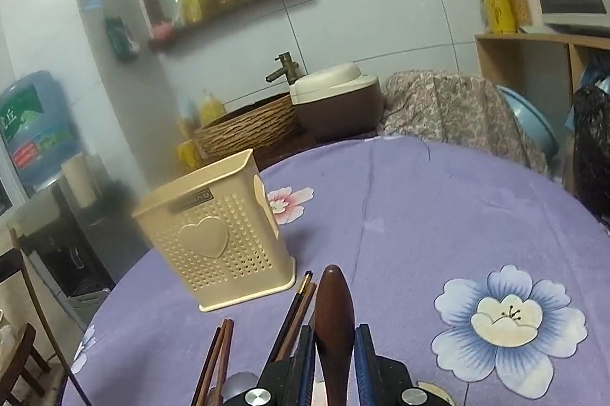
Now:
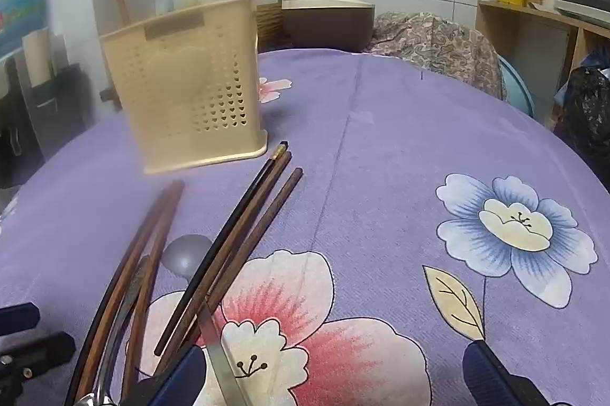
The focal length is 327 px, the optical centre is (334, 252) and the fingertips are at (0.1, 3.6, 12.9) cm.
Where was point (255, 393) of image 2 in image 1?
out of view
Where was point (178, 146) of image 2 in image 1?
[222, 288]
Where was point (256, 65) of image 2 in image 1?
[267, 213]
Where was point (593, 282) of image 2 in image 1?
[577, 362]
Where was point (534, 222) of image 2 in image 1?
[524, 312]
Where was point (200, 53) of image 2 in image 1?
[217, 221]
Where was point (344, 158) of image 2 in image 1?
[358, 281]
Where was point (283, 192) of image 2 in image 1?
[309, 328]
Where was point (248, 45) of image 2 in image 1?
[254, 205]
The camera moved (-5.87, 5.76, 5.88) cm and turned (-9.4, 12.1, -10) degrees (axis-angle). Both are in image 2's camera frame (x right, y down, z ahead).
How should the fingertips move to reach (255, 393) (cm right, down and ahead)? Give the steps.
Same point in image 1: out of view, so can't triangulate
Depth by eye: about 14.4 cm
Right of the camera: about -3.8 cm
Down from the camera: about 6.8 cm
Offset = (right, down, depth) - fingertips = (-3.8, 6.8, 14.4) - (0.1, 3.6, 12.9) = (-3.9, 3.2, 1.5) cm
If I closed now, would that point be between the fingertips? no
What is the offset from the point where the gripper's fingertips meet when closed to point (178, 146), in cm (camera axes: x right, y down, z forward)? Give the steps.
Same point in image 1: (222, 288)
Lens distortion: too large to triangulate
Depth by eye: about 27.9 cm
Right of the camera: about -15.1 cm
Down from the camera: about -10.3 cm
Offset = (right, down, depth) - fingertips = (-15.1, -10.3, 27.9) - (0.1, 3.6, 12.9) = (-15.2, -13.9, 15.0) cm
If I closed now, would that point be between the fingertips? no
